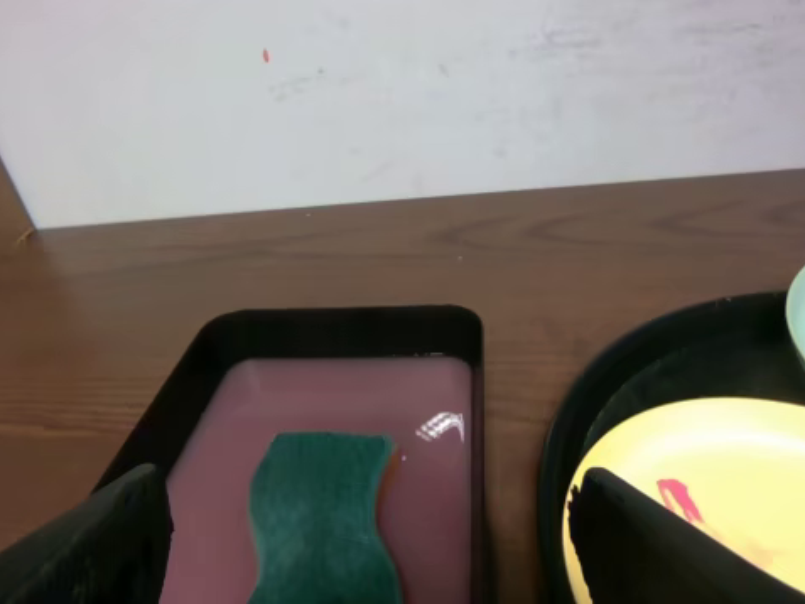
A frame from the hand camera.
**Question:** State the distance between the gripper fingertips and the green sponge. No need to be exact.
**Answer:** 0.16 meters

**Question:** Where is the yellow plate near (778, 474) left-right relative to the gripper fingers, and how far? No need to be exact.
**Answer:** right by 0.19 meters

**Question:** Please estimate how far the yellow plate lies ahead of the gripper tips along its pointing axis. No need to be exact.
**Answer:** 0.12 meters

